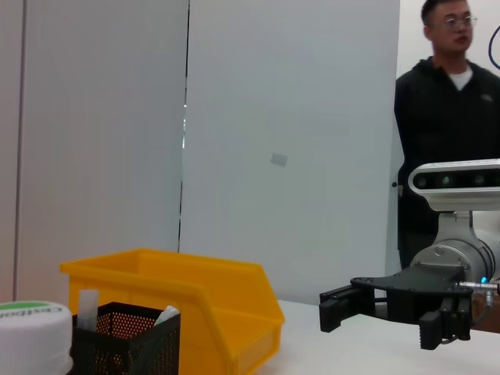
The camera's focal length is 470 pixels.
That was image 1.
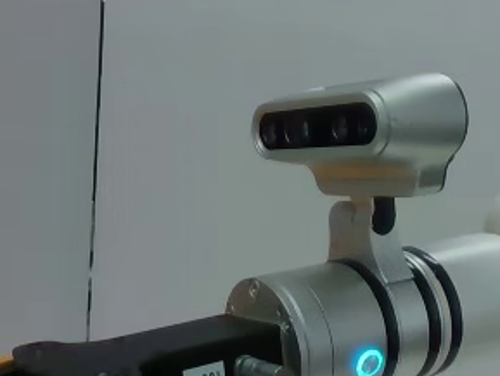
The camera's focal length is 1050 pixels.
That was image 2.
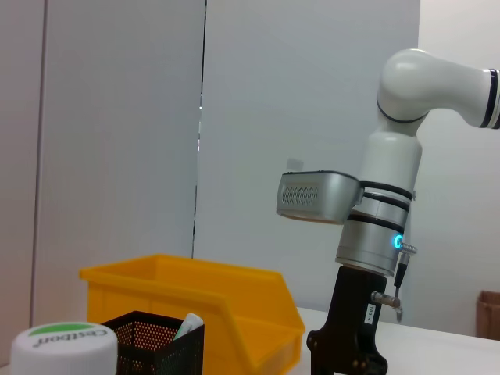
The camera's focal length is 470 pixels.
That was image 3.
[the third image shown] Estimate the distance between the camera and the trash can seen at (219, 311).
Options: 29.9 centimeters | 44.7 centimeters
44.7 centimeters
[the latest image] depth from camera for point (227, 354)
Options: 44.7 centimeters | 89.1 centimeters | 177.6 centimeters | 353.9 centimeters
44.7 centimeters
